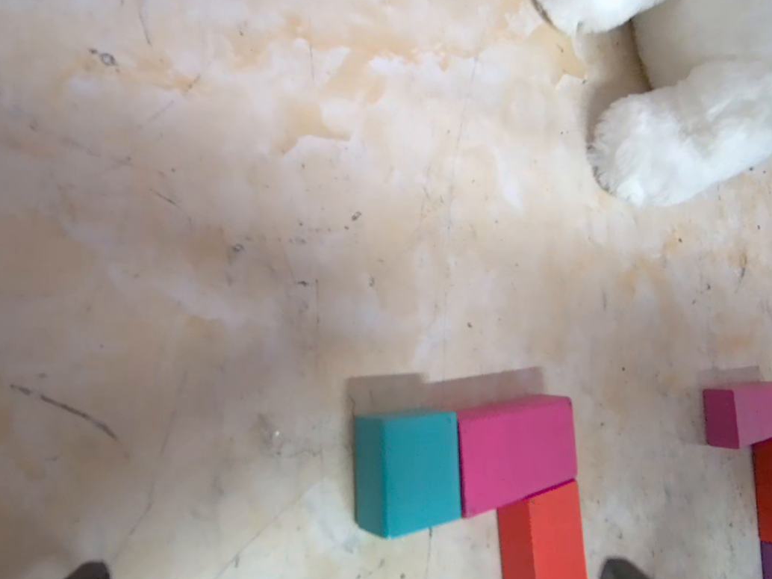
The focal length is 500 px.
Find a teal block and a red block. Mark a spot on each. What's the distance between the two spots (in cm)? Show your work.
Teal block: pixel (405, 446), depth ≈ 14.1 cm
Red block: pixel (540, 524), depth ≈ 17.2 cm
Difference across the image ≈ 5.9 cm
Depth difference = 17.2 − 14.1 = 3.1 cm
Straight-line distance = √(difference across the image² + depth difference²) = √(5.9² + 3.1²) = 6.7 cm
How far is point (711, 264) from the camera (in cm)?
30.4
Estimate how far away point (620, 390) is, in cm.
23.3
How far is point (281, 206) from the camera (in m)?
0.142
